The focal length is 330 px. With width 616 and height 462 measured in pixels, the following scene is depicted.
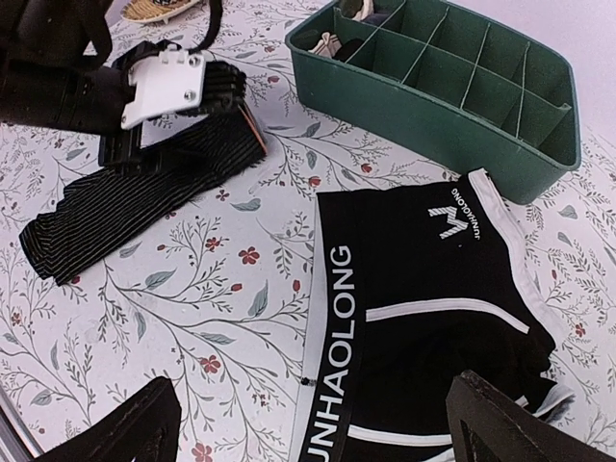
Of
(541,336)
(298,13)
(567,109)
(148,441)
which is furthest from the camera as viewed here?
(298,13)

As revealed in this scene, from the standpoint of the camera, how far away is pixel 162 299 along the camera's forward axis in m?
0.256

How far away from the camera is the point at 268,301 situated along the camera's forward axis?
25.7cm

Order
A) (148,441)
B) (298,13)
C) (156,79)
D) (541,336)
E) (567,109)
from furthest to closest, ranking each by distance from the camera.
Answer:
(298,13), (567,109), (541,336), (156,79), (148,441)

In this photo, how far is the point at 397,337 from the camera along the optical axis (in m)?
0.235

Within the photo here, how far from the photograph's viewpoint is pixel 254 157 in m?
0.315

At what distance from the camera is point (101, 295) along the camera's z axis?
0.842 feet

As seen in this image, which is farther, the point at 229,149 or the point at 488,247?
the point at 229,149

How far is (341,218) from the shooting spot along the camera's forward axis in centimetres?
28.4

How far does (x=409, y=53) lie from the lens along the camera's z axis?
0.326 m

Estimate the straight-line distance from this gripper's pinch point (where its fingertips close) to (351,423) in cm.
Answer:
14.7

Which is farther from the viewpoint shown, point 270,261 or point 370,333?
point 270,261

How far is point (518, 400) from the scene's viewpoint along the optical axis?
8.15 inches

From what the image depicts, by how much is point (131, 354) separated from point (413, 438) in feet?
0.769

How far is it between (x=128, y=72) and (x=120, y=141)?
0.055 metres

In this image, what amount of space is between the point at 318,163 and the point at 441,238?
0.449 ft

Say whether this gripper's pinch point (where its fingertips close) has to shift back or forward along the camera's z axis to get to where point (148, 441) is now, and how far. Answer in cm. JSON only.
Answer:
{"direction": "back", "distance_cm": 2.0}

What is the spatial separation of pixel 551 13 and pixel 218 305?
517 mm

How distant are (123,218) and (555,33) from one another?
0.567 m

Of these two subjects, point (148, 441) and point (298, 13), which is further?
point (298, 13)

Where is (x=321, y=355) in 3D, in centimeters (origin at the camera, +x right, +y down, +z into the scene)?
(0.9, 9.4, 23.1)

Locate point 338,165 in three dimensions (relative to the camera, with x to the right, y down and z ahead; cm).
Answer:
(2.8, -6.2, 31.6)

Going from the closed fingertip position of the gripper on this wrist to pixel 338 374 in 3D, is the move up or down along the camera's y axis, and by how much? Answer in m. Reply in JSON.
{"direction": "down", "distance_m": 0.055}

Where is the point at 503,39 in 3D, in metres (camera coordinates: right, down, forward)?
(0.255, -0.248, 0.330)

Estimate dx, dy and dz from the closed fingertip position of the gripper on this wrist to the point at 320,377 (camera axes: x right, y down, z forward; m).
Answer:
(0.006, 0.058, 0.132)

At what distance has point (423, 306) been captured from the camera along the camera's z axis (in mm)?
245

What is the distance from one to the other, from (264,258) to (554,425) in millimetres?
303
